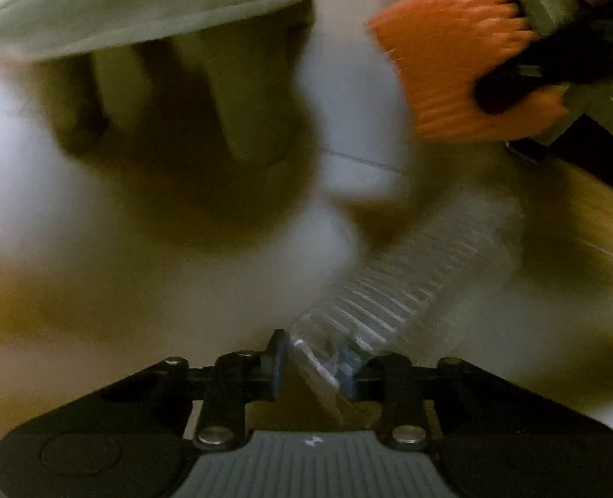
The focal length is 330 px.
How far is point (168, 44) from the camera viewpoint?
10.60 inches

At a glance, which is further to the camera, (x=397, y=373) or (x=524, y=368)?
(x=524, y=368)

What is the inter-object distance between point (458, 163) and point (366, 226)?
99mm

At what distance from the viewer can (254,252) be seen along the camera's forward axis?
0.706ft

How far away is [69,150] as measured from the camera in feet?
0.763

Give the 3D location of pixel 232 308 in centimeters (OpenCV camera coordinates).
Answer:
(-4.7, 3.8, 20.5)

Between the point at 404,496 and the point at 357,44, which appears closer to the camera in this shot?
the point at 404,496

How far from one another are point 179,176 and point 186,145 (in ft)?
0.089

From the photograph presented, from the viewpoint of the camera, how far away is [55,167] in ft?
0.748

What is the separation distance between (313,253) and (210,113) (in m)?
0.142

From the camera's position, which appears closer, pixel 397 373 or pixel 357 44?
pixel 397 373

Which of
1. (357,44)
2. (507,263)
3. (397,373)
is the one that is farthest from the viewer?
(357,44)

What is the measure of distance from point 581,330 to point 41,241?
473mm

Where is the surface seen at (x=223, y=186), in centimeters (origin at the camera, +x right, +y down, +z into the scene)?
(-5.9, -4.4, 22.6)

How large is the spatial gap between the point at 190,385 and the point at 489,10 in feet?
0.574

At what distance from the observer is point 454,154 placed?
24.1 cm

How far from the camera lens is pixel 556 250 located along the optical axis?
227 millimetres

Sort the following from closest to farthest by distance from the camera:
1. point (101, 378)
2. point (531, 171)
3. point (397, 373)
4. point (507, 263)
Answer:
point (397, 373) < point (101, 378) < point (507, 263) < point (531, 171)

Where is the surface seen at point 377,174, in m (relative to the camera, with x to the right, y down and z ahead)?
(0.051, -0.054, 0.232)

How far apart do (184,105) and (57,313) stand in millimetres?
196

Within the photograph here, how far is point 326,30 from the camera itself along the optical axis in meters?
0.281

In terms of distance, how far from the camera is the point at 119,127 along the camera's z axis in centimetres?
23.9

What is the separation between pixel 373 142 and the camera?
0.238 meters
